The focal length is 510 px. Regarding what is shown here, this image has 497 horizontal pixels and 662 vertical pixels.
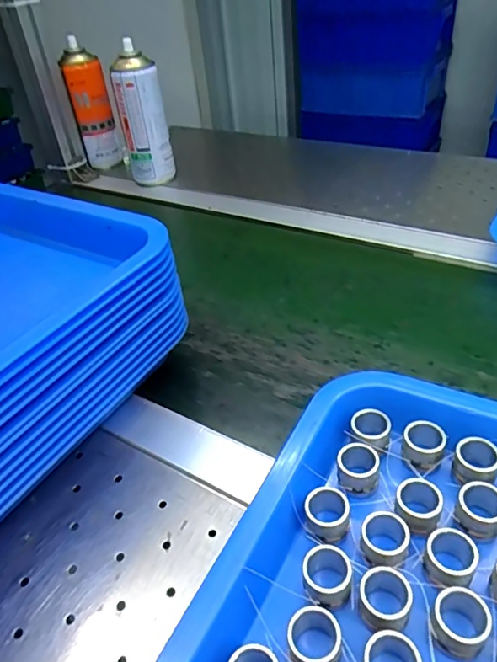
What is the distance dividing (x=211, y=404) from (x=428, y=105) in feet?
5.23

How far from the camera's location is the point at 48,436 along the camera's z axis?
12.30 inches

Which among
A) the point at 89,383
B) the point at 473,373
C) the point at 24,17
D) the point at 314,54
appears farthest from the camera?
the point at 314,54

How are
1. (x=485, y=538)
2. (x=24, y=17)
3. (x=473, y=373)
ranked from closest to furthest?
1. (x=485, y=538)
2. (x=473, y=373)
3. (x=24, y=17)

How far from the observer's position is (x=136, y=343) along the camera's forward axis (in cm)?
35.7

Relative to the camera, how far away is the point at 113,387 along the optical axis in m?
0.34

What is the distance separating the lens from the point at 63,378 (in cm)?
30.8

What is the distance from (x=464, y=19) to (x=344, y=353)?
5.796ft

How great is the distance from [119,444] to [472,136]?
6.511ft

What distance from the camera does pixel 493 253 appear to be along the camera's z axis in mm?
516

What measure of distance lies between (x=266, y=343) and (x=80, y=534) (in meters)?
0.21

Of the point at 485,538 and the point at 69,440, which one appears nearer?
the point at 485,538

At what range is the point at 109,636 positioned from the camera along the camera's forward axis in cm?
26.9

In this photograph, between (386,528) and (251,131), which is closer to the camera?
(386,528)

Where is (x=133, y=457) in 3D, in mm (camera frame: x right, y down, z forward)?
(-81, 89, 355)

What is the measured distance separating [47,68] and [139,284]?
20.19 inches

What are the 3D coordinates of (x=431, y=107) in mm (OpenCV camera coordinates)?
(606, -740, 1671)

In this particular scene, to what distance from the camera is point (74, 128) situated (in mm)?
744

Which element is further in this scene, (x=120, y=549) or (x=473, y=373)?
(x=473, y=373)

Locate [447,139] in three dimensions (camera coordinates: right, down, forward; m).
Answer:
(0.760, -0.731, 1.929)

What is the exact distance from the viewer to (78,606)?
282mm

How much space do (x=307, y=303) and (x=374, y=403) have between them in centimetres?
16.9

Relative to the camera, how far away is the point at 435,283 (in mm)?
487
